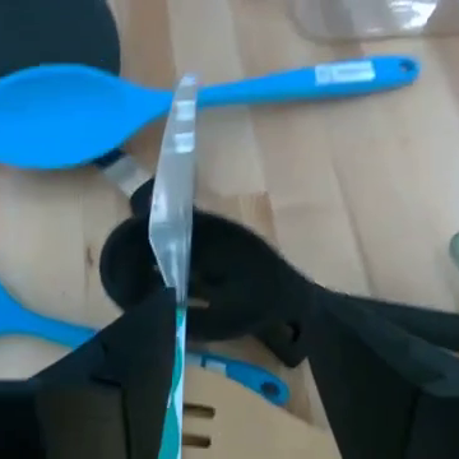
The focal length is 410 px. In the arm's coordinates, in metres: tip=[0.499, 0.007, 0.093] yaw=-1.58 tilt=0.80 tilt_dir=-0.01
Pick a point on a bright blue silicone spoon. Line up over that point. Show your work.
Bright blue silicone spoon: at (59, 112)
Going straight down, the gripper lands at: (228, 359)
Error right in the image ≈ -0.090 m
Error up in the image ≈ 0.126 m
Image right, in the arm's axes = (cos(yaw), sin(yaw)) = (cos(-1.58), sin(-1.58)) = (-0.009, -1.000)
Image up, in the arm's axes = (-sin(yaw), cos(yaw)) = (1.000, -0.009)
Move = error right × image right + error up × image up = -0.090 × (-0.009, -1.000) + 0.126 × (1.000, -0.009) = (0.127, 0.089) m
Target = tip + move = (0.499, 0.007) + (0.127, 0.089) = (0.626, 0.096) m
Length of the move = √(0.127² + 0.089²) = 0.155 m
Lined up already (within 0.02 m)? 0.155 ≥ 0.02, so no
